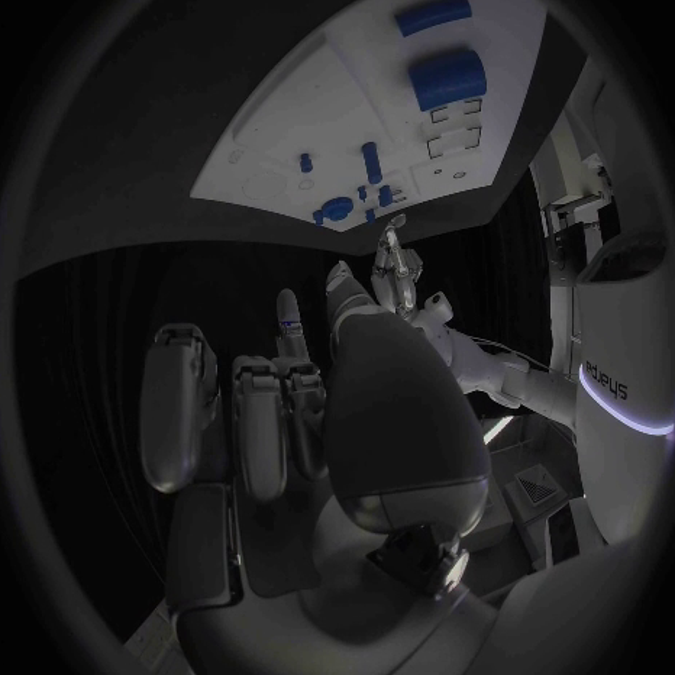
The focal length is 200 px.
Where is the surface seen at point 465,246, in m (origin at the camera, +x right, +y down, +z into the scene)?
(0.867, -0.489, 1.096)

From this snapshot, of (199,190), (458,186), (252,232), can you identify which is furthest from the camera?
(252,232)

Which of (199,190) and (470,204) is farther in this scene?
(470,204)

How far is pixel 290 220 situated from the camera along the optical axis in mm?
380

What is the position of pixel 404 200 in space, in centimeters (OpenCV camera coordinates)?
(14.3, -23.2, 35.9)

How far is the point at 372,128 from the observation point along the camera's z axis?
0.155 m

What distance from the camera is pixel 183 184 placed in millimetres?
168

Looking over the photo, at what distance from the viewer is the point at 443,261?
3.742 ft

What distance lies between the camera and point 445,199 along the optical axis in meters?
0.375

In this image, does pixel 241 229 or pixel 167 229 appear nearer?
pixel 167 229

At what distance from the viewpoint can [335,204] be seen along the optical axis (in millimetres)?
322

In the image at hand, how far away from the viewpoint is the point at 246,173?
0.634 ft

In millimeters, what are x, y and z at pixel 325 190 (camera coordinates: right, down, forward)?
(-19, -195, 286)

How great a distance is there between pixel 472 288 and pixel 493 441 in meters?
1.233

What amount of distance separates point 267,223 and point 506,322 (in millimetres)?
1542

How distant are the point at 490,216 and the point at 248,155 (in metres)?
0.718

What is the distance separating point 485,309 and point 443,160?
49.77 inches

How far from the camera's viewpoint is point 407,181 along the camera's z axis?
284mm

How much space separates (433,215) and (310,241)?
366 mm

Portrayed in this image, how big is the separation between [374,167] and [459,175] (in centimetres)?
20.5

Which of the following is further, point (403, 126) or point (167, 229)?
point (167, 229)

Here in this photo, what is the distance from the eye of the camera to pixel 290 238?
0.477m

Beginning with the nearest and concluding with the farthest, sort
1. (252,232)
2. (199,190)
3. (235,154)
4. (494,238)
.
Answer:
(235,154), (199,190), (252,232), (494,238)
